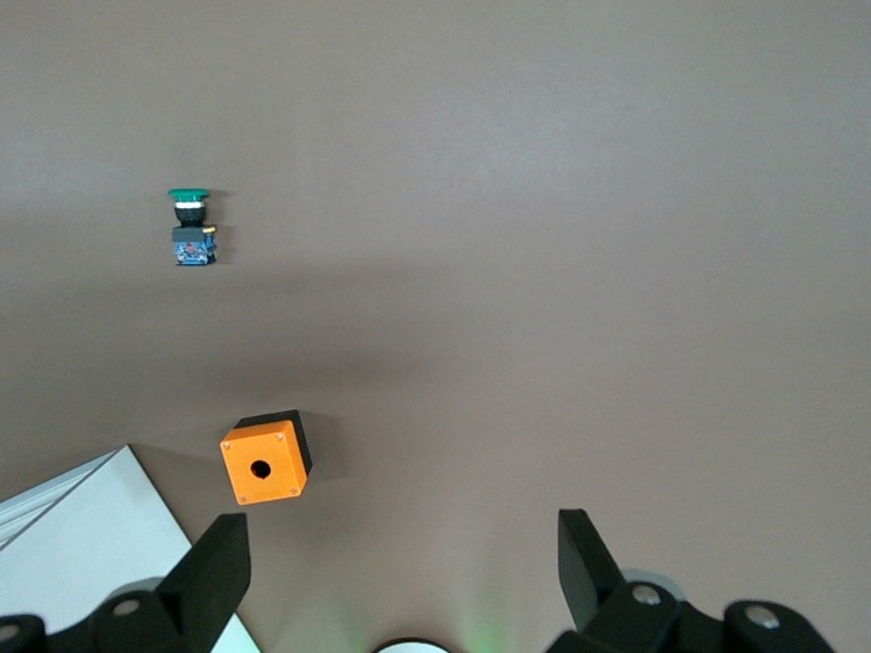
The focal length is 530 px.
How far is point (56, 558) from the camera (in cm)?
46.6
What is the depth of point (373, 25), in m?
0.519
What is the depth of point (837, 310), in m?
0.596
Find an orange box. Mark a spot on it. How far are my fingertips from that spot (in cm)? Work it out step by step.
Where the fingertips would meet: pixel (403, 520), depth ≈ 16.4 cm
Orange box: pixel (267, 459), depth ≈ 56.3 cm
Ahead = object depth - fingertip depth = 56.3 - 16.4 = 39.9 cm
Right of the fingertips ≈ -17.3 cm
Down from the fingertips ≈ 8.0 cm
Total distance = sqrt(ahead^2 + right^2 + down^2) = sqrt(39.9^2 + (-17.3)^2 + 8.0^2) = 44.2 cm
